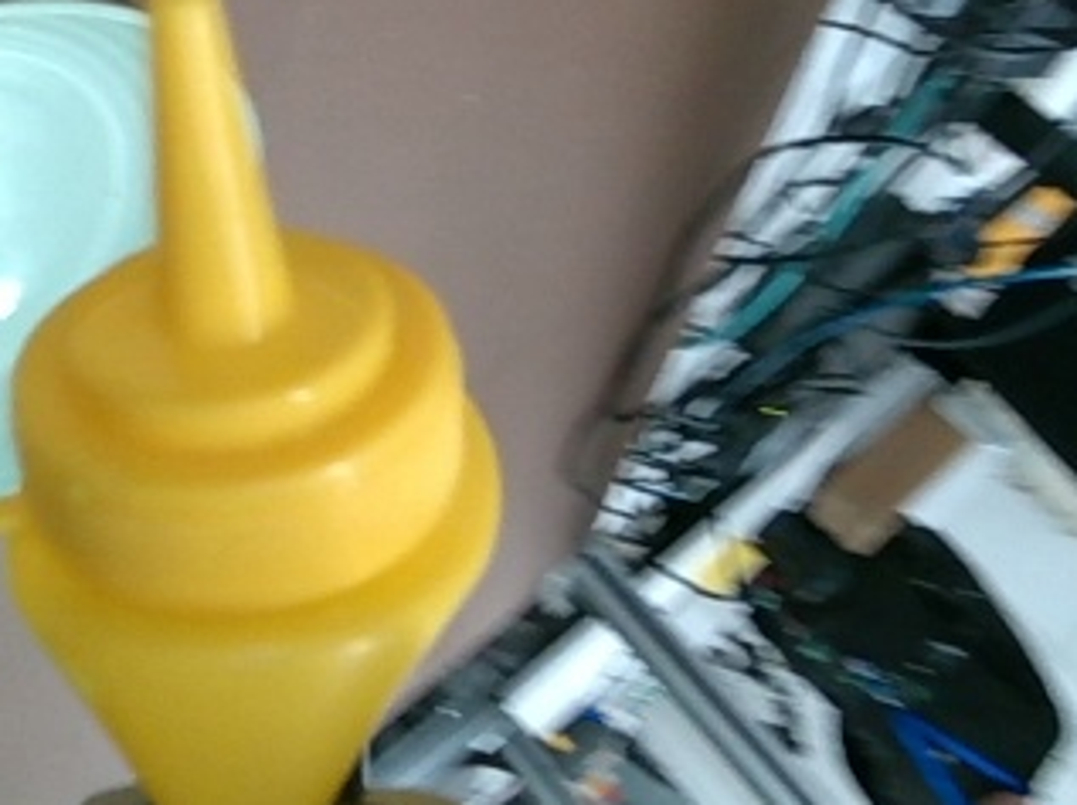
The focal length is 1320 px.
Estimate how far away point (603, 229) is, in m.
0.668
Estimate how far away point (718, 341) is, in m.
1.009
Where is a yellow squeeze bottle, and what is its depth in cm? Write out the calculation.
Location: (263, 480)
Endpoints: (22, 446), (457, 603)
Size in the image = √((457 − 22)² + (603 − 446)²) = 462 px
Real size ≈ 3.9 cm
Distance from the camera = focal length × real size ÷ size in the image = 1320 × 3.9 ÷ 462 = 11.1 cm
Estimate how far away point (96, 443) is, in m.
0.105
